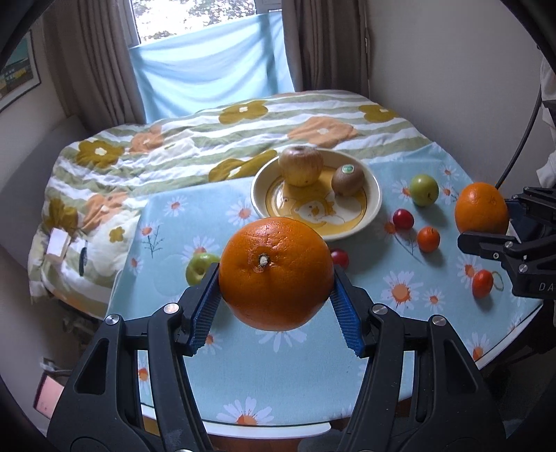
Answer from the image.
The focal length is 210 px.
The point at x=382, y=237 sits 0.28 meters from the camera.
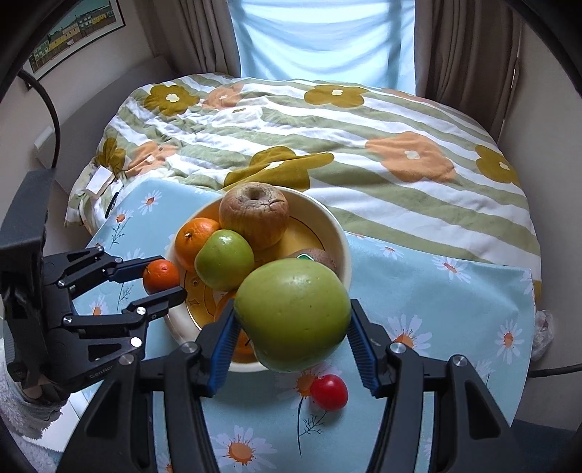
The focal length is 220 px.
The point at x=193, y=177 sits 0.65 meters from the camera.
